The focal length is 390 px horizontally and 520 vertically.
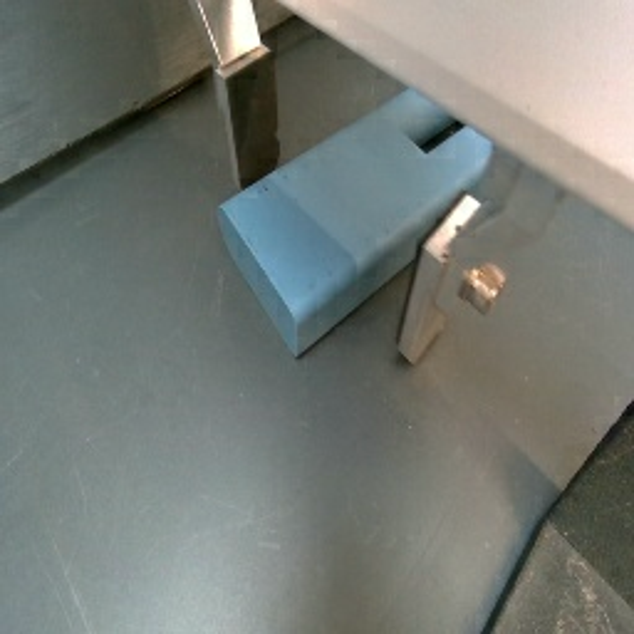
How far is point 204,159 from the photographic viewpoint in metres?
0.18

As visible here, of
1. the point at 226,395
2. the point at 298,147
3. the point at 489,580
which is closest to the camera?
the point at 489,580

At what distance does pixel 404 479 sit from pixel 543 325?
70mm

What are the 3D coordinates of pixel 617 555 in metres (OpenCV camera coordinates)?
(0.076, 0.044, 0.095)

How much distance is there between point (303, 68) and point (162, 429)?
16.7 centimetres

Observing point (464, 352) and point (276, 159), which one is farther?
point (276, 159)

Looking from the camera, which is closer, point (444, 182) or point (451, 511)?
point (451, 511)

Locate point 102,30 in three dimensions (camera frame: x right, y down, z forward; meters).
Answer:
(-0.095, -0.099, 0.176)

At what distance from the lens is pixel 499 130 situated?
0.07 meters

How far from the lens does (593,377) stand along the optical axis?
0.13 meters

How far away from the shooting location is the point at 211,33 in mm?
125

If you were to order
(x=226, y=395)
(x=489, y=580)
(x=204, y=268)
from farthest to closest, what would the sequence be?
(x=204, y=268), (x=226, y=395), (x=489, y=580)

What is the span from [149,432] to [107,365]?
2.6 centimetres

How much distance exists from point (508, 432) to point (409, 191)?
70 mm

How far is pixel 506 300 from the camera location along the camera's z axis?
144 millimetres

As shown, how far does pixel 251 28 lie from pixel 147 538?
0.411 feet

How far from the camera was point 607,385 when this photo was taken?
0.13m

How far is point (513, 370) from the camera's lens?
5.15 inches

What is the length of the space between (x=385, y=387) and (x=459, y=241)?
0.145 ft

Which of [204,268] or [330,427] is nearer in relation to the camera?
[330,427]

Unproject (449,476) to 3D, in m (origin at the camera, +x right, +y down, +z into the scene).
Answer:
(0.042, 0.036, 0.115)

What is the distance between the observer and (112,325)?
0.14 meters

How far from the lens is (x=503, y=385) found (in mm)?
128
